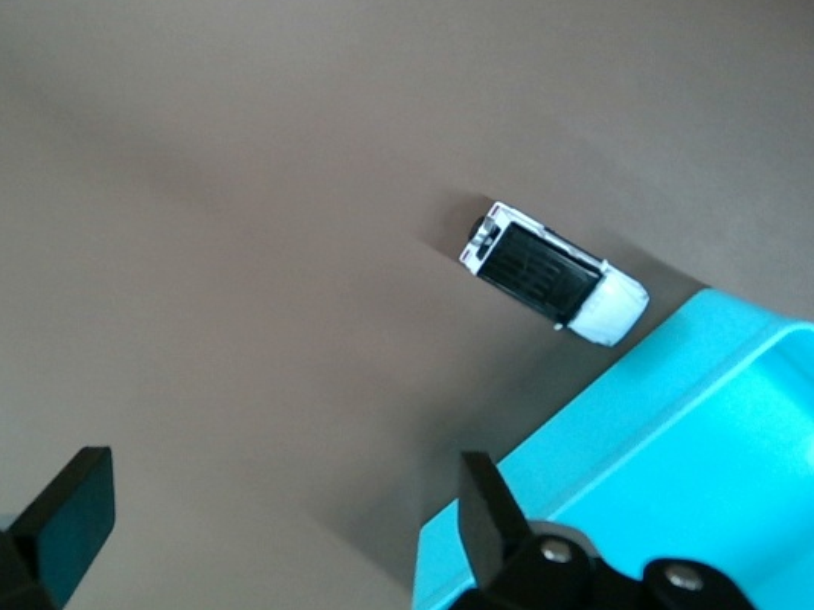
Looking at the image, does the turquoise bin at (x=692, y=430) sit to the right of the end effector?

yes

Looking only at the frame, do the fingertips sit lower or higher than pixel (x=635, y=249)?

lower

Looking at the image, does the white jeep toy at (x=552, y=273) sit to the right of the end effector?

yes

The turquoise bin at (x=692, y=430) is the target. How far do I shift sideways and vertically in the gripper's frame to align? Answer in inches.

right by 10.4, then down by 3.7

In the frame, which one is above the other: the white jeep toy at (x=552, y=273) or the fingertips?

the white jeep toy at (x=552, y=273)

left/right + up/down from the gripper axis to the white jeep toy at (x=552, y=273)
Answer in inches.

right by 5.9, then up by 0.8

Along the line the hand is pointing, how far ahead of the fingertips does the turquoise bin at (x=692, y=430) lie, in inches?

9.0

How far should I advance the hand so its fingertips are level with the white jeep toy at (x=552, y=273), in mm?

202

